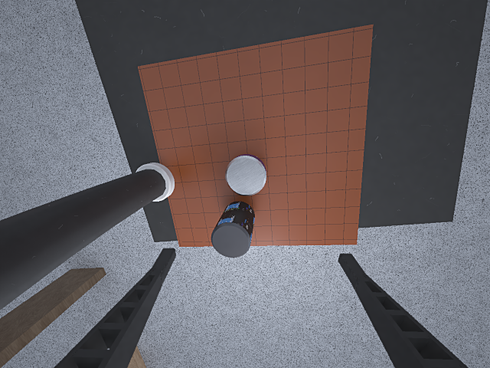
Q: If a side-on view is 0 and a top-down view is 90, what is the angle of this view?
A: 72°.
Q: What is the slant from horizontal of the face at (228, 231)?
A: 0°.
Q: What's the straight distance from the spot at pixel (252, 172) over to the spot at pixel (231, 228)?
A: 11.8 cm.
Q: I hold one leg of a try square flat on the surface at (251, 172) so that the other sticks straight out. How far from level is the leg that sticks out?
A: 90°.
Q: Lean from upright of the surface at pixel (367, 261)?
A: 90°.
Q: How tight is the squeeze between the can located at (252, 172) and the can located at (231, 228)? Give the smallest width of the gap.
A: 2.5 cm.
